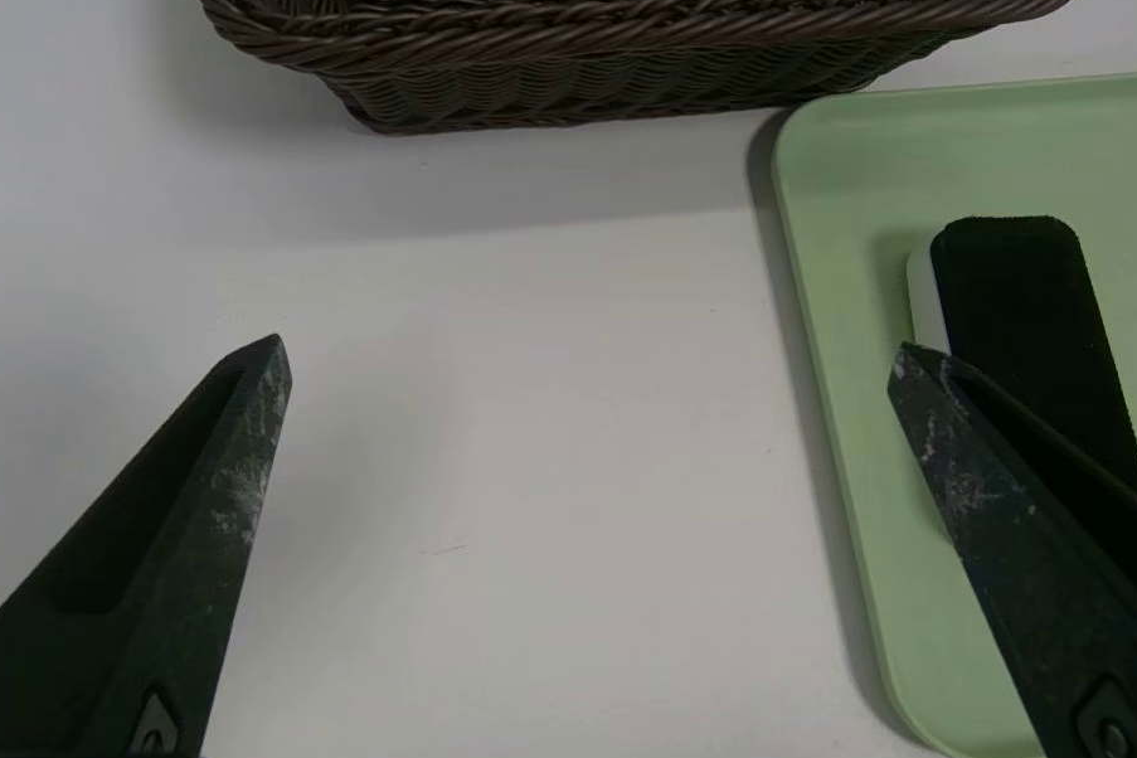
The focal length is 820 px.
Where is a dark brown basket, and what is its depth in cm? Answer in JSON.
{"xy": [470, 29], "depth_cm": 25.4}
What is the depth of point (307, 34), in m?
0.251
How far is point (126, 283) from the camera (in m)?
0.329
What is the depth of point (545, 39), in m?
0.254
